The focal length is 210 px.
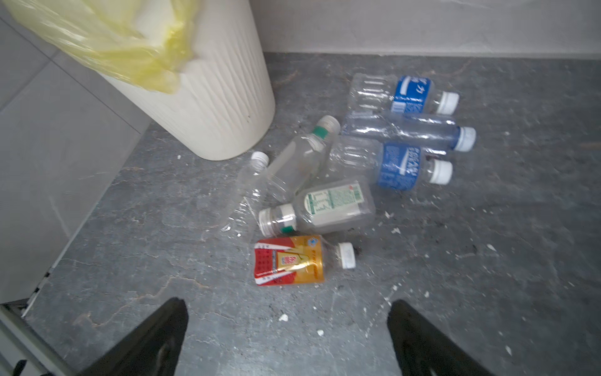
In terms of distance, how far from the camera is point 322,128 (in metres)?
0.359

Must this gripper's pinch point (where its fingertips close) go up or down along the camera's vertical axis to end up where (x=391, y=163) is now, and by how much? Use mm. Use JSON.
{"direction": "up", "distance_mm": 82}

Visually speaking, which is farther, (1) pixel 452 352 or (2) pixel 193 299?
(2) pixel 193 299

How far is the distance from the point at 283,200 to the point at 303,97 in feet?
0.779

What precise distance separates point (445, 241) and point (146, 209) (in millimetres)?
527

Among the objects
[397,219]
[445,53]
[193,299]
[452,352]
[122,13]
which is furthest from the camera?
[445,53]

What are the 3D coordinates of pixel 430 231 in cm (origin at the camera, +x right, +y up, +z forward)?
(20.1, -5.7, 29.5)

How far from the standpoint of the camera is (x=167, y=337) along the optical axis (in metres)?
0.078

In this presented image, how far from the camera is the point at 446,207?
0.991ft

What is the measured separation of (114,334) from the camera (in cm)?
34.2

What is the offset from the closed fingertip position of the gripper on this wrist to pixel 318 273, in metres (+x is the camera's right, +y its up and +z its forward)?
(0.039, -0.049, 0.167)

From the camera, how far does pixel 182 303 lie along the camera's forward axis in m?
0.091

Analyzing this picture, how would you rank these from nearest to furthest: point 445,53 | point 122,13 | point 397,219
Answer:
point 122,13 < point 397,219 < point 445,53

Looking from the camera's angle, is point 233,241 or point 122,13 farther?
point 233,241

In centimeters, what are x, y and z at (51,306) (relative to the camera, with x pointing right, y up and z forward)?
(-44.4, -20.9, 39.3)

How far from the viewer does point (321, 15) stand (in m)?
0.458

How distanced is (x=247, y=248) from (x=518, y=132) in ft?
1.493

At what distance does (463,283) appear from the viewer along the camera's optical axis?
263 millimetres

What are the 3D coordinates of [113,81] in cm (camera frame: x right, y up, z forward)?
(-22.1, 12.7, 26.6)

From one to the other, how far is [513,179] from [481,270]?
13.5 cm

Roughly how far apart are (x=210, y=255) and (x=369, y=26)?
1.746ft

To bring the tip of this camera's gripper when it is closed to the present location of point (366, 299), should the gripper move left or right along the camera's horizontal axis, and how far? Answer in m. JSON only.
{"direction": "right", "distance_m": 0.107}

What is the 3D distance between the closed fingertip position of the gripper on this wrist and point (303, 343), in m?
0.232

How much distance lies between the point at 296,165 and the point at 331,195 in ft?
0.250

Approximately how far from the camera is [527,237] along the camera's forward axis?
10.51 inches

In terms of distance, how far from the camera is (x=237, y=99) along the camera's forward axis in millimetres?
334

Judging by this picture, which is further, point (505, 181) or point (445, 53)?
point (445, 53)
